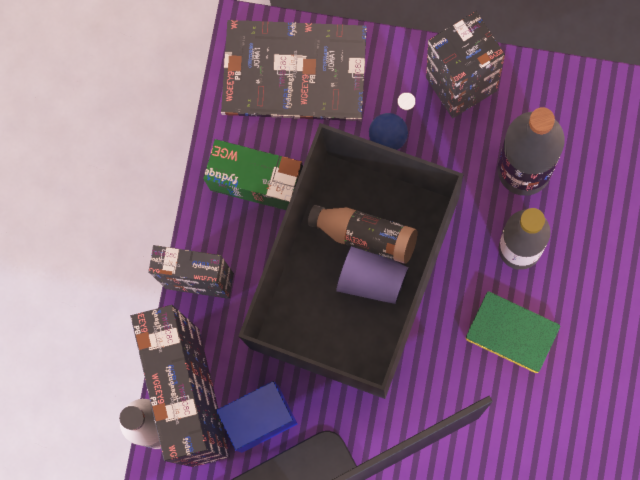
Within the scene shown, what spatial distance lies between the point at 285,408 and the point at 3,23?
1.21m

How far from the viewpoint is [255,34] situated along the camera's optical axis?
7.791 feet

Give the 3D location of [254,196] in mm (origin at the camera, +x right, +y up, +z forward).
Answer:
(-90, 60, 2299)

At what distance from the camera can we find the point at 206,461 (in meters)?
2.24

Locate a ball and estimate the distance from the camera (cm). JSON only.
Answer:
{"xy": [388, 130], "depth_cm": 230.1}

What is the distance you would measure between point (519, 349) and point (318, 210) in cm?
33.3

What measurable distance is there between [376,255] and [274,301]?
16.4cm

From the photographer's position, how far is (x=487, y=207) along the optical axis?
233.2 centimetres

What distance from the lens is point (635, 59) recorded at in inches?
117.25

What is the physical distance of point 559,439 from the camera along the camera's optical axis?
7.466 feet

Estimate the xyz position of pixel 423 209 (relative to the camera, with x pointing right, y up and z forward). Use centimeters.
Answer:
(14.5, 4.3, 233.3)

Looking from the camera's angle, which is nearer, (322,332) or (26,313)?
(322,332)

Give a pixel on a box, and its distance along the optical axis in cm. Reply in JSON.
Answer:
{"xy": [464, 64], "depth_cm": 216.5}

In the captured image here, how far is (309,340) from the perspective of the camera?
90.99 inches

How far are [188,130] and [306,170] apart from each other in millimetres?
891

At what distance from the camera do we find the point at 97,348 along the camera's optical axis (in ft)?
9.81

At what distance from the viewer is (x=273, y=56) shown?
2368 millimetres

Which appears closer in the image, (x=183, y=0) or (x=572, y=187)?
(x=572, y=187)

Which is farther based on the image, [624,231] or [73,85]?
[73,85]
